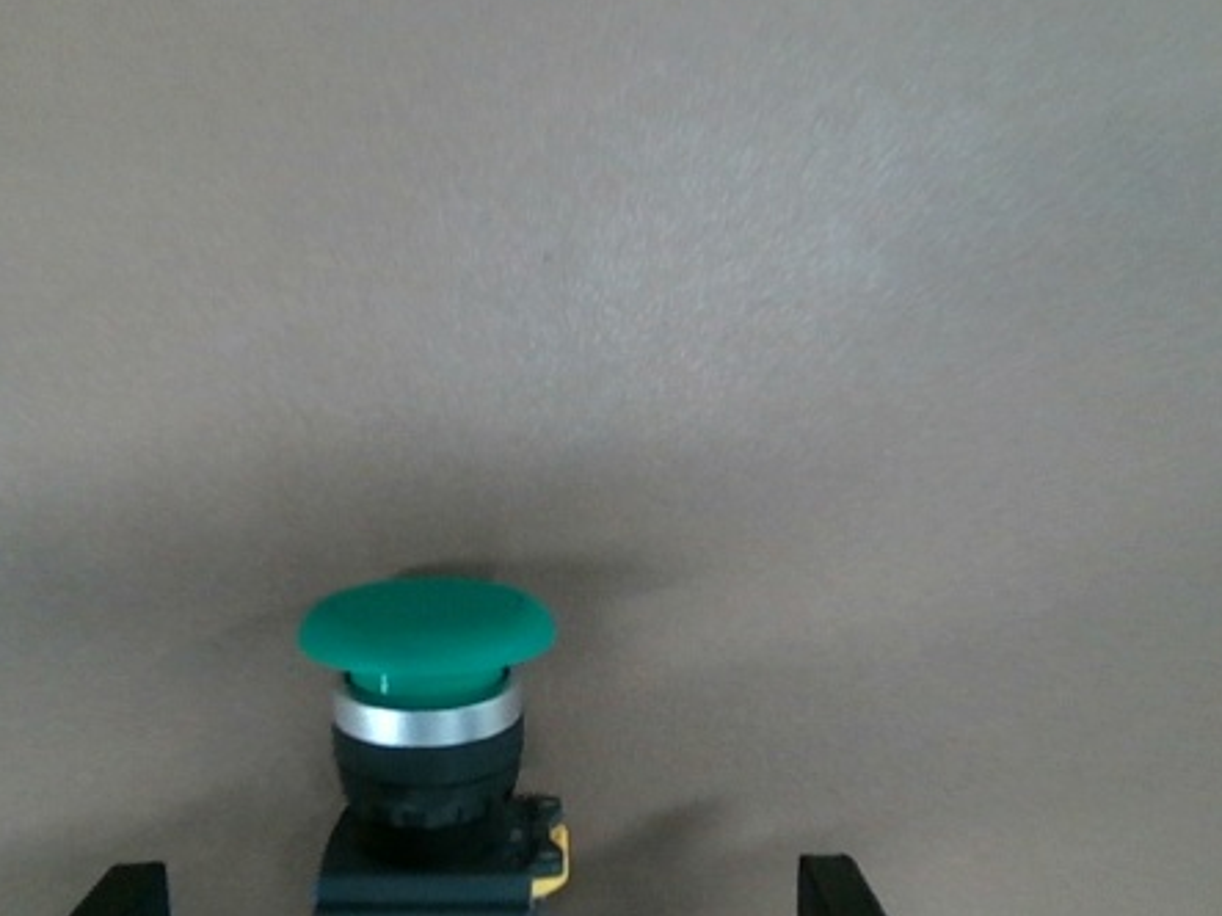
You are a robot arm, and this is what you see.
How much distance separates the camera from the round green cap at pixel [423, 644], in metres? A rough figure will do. 0.16 m
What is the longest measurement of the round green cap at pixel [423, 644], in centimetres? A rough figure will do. 4 cm
